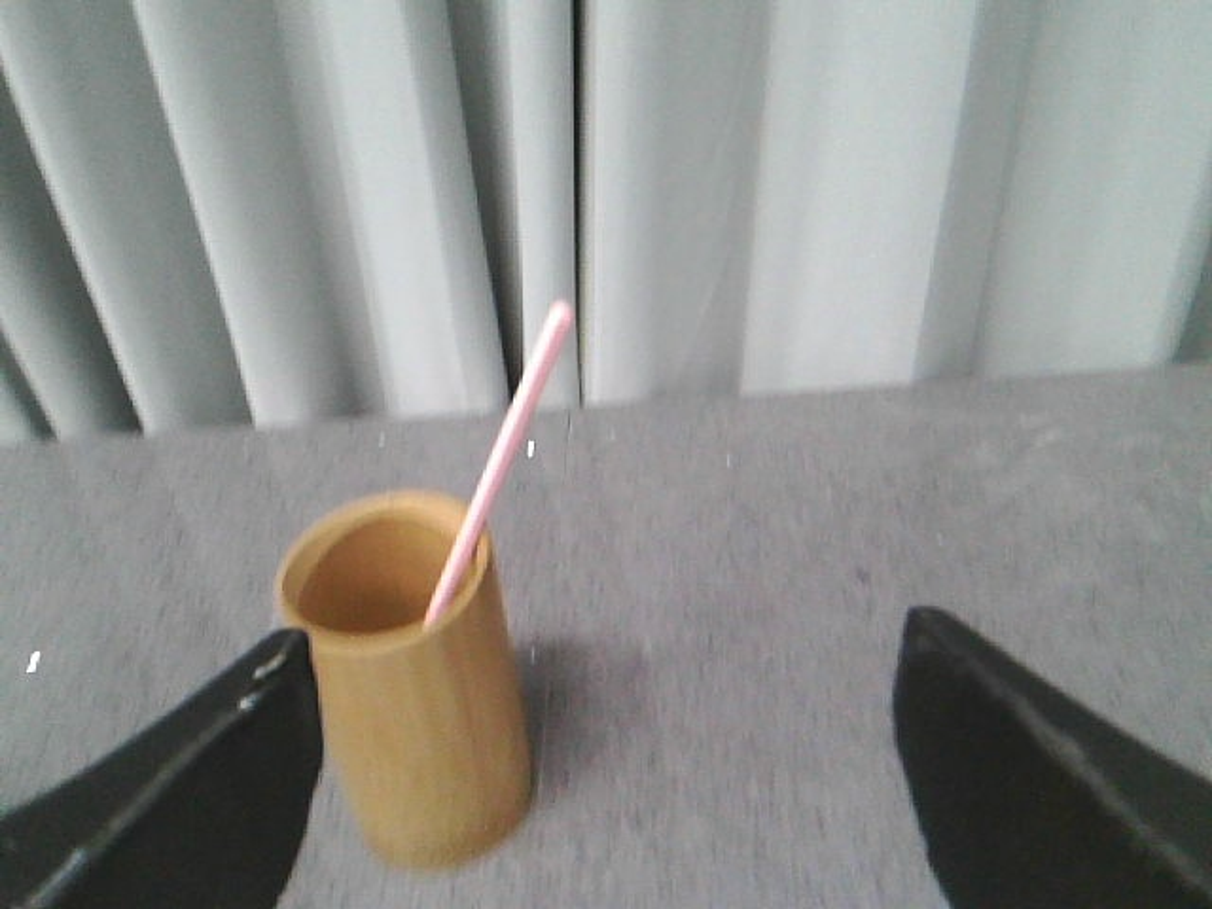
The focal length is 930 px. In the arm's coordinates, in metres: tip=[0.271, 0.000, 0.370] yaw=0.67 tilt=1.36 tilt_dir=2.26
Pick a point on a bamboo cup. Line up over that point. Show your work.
Bamboo cup: at (402, 684)
Spot straight below the gripper: below the picture
Offset right in the picture: about -0.089 m
Offset up in the picture: about 0.138 m
Picture right, in the arm's axes = (cos(yaw), sin(yaw)) = (cos(0.67), sin(0.67)) = (0.784, 0.621)
Picture up, in the arm's axes = (-sin(yaw), cos(yaw)) = (-0.621, 0.784)
Move = offset right * picture right + offset up * picture up = -0.089 * (0.784, 0.621) + 0.138 * (-0.621, 0.784) = (-0.155, 0.053) m
New position = tip + move = (0.271, 0.000) + (-0.155, 0.053) = (0.116, 0.053) m
Distance to move = sqrt((-0.155)^2 + 0.053^2) = 0.164 m
Lined up to begin with (within 0.02 m)? 0.164 >= 0.02, so no
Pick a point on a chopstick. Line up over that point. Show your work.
Chopstick: at (497, 468)
Spot straight below the gripper: below the picture
Offset right in the picture: about -0.055 m
Offset up in the picture: about 0.198 m
Picture right, in the arm's axes = (cos(yaw), sin(yaw)) = (cos(0.67), sin(0.67)) = (0.784, 0.621)
Picture up, in the arm's axes = (-sin(yaw), cos(yaw)) = (-0.621, 0.784)
Move = offset right * picture right + offset up * picture up = -0.055 * (0.784, 0.621) + 0.198 * (-0.621, 0.784) = (-0.166, 0.121) m
New position = tip + move = (0.271, 0.000) + (-0.166, 0.121) = (0.105, 0.121) m
Distance to move = sqrt((-0.166)^2 + 0.121^2) = 0.205 m
Lined up to begin with (within 0.02 m)? 0.205 >= 0.02, so no
